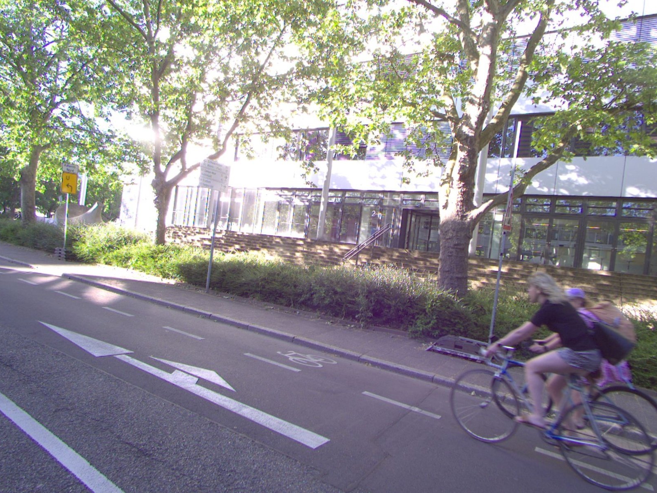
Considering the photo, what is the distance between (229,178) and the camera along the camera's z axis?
1152 cm

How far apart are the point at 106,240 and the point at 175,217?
62.0 feet

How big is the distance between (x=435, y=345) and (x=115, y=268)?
11272 mm

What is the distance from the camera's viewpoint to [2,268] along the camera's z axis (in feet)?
39.5

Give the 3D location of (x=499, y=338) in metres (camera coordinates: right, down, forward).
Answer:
(3.17, 1.64, 7.48)

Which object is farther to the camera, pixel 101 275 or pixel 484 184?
pixel 484 184

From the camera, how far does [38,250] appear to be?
17.2 m

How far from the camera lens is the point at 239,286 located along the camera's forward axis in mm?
10999

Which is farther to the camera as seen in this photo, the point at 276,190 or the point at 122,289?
the point at 276,190

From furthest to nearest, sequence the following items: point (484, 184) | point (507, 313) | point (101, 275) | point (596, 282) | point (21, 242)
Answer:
1. point (21, 242)
2. point (484, 184)
3. point (596, 282)
4. point (101, 275)
5. point (507, 313)

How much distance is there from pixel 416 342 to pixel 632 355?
4.95 m

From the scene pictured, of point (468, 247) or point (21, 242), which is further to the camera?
point (21, 242)

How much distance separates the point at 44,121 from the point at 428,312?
2091 centimetres

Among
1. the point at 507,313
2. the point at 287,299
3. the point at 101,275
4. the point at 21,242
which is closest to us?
the point at 507,313

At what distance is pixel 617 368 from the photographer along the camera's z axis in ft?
10.6

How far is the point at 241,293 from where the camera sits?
10.9m

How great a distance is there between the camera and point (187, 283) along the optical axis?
40.2 feet

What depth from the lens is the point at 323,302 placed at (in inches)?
369

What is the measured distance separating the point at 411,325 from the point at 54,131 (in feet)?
70.6

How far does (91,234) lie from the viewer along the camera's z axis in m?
15.3

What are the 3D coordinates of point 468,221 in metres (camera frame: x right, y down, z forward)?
(2.97, -0.51, 8.61)

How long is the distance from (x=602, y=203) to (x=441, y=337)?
18717 mm

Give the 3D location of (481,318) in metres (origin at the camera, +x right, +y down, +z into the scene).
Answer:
(3.12, 1.41, 8.19)
